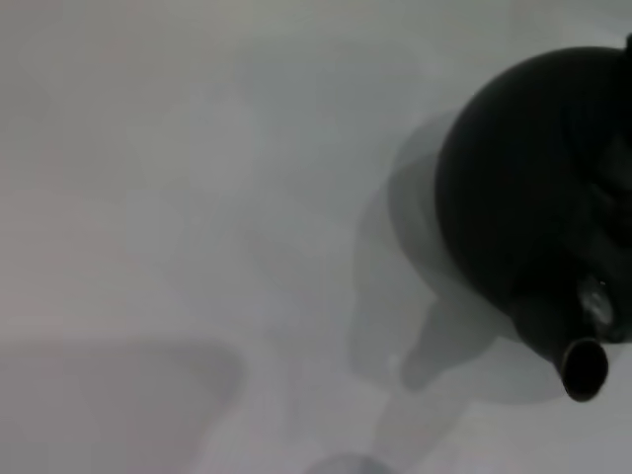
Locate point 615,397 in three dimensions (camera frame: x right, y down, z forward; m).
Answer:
(0.138, 0.071, 0.273)

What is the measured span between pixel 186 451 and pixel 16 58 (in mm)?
225

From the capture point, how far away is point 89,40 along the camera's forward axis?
1.097 feet

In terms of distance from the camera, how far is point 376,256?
0.289m

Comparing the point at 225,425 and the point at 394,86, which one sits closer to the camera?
the point at 225,425

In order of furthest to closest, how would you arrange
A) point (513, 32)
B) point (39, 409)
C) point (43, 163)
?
point (513, 32) → point (43, 163) → point (39, 409)

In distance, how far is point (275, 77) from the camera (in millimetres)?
334

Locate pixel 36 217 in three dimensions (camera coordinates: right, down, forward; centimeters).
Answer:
(-12.6, -1.0, 27.9)

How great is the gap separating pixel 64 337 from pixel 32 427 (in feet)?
0.122

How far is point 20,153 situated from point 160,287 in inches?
3.97

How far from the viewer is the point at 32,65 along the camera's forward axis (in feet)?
1.055

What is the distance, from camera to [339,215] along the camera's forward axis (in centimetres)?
29.7

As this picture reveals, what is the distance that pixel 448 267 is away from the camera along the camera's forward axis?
29.1 centimetres

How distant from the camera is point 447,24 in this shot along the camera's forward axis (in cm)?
36.6

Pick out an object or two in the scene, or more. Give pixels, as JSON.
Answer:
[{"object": "teapot", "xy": [533, 198]}]

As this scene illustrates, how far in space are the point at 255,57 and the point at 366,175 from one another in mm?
96

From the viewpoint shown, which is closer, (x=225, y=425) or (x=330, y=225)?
(x=225, y=425)

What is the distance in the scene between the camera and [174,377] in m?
0.253
